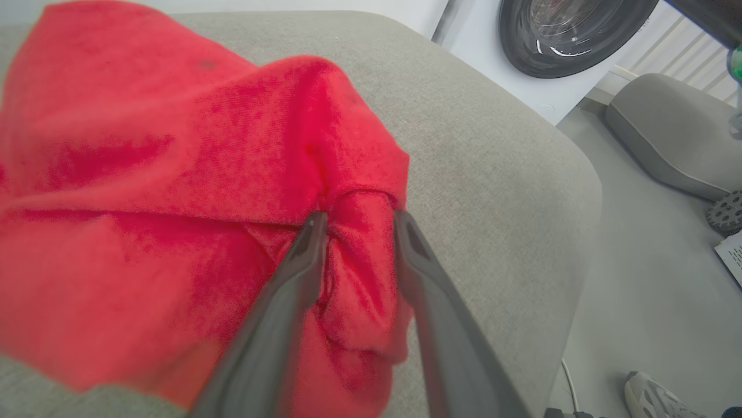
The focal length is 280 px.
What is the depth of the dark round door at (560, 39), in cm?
71.5
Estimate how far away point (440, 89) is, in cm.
34.9
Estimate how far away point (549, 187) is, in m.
0.300
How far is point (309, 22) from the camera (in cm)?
36.0
